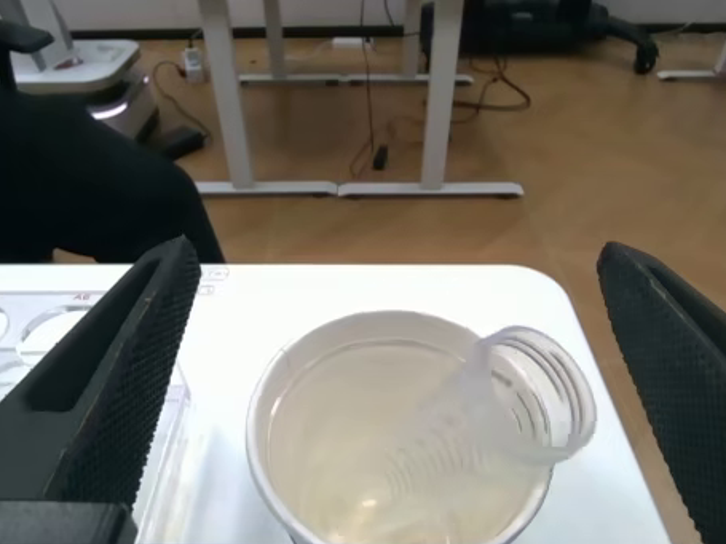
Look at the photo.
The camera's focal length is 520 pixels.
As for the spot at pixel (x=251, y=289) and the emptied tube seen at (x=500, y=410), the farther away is the spot at pixel (x=251, y=289).
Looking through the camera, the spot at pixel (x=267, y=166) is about 1.80 meters away.
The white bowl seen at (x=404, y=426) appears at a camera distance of 0.14 meters.
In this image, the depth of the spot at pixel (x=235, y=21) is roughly 2.90 meters.
